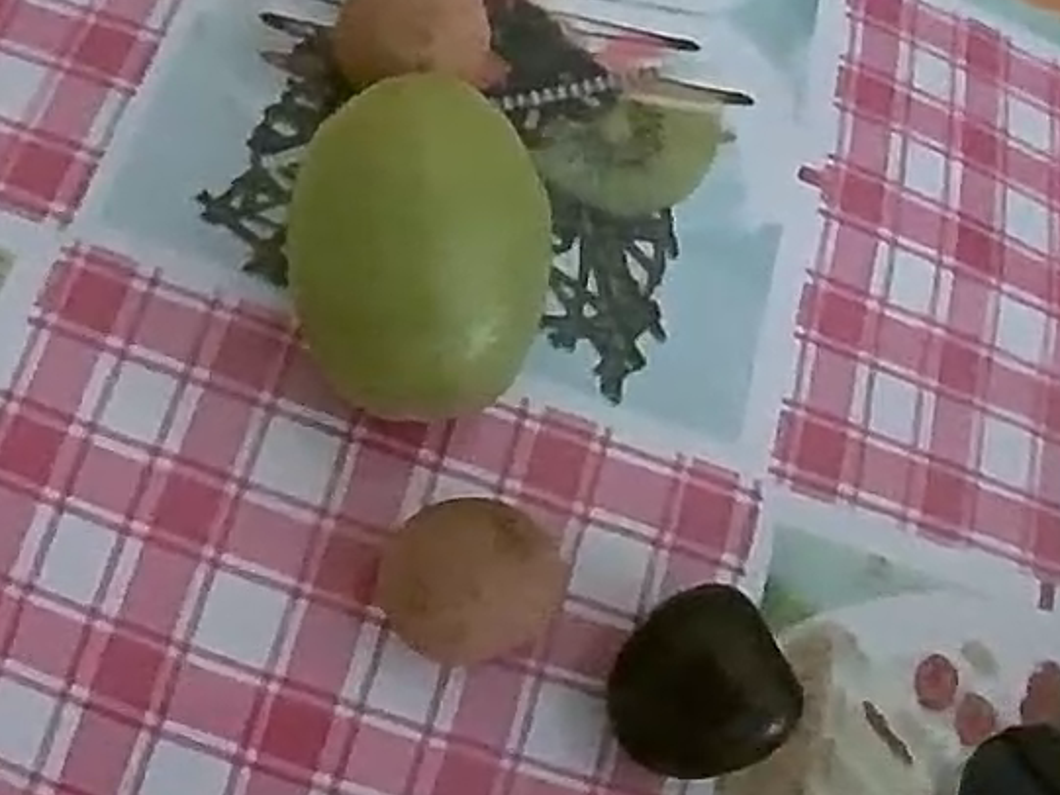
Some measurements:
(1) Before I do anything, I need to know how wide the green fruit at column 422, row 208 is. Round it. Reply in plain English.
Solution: Looks like 0.04 m.
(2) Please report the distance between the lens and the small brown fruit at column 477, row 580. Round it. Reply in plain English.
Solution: Roughly 0.16 m from the viewpoint.
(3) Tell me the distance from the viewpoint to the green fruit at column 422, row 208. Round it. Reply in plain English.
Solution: About 0.16 m.
